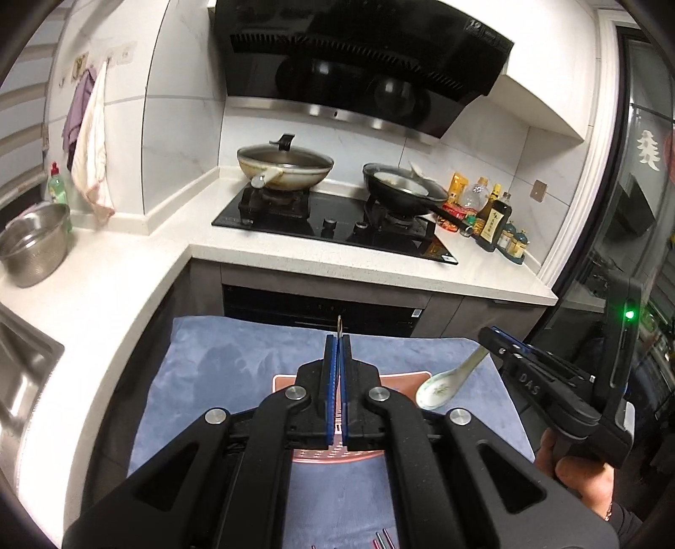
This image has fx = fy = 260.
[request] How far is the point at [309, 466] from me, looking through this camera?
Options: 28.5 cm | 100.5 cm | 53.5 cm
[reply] 28.5 cm
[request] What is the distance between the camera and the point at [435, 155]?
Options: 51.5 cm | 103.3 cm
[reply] 103.3 cm
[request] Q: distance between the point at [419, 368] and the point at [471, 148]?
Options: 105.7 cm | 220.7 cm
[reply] 105.7 cm
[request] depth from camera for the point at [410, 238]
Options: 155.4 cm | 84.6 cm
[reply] 84.6 cm
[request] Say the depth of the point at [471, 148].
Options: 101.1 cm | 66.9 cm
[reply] 101.1 cm
